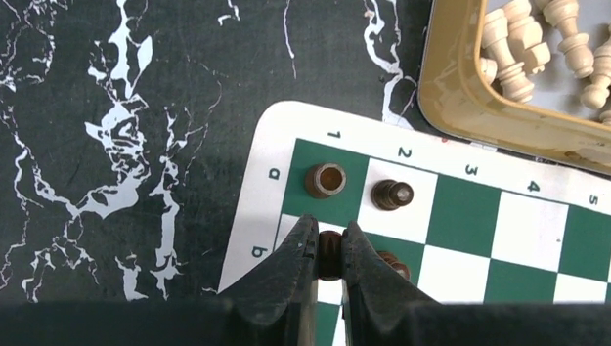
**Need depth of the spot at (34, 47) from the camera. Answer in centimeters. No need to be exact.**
around 20 cm

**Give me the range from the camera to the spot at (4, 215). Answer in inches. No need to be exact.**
around 7 in

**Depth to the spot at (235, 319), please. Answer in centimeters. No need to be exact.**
around 4 cm

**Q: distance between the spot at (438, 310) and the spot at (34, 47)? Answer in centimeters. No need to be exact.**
around 22 cm

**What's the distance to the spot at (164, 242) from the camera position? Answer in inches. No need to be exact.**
around 8 in

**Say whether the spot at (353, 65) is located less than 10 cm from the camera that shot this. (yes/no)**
no

